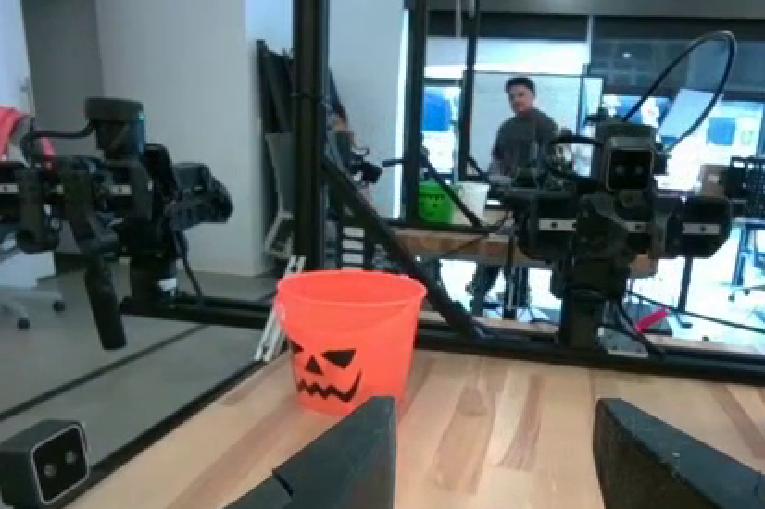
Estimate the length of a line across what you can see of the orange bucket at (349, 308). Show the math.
Physical size ~ 11.8 cm
Opposite edges: (289, 342), (413, 342)
Apparent size = 413 - 289 = 124 px
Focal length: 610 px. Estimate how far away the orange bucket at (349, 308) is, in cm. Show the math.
Distance = focal length * physical size / apparent size = 610 * 11.8 / 124 = 58.0 cm
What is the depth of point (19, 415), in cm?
238.4
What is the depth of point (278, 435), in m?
0.522
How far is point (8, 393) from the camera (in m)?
2.570
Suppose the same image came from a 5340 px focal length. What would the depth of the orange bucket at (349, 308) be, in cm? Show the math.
Distance = focal length * physical size / apparent size = 5340 * 11.8 / 124 = 508.2 cm
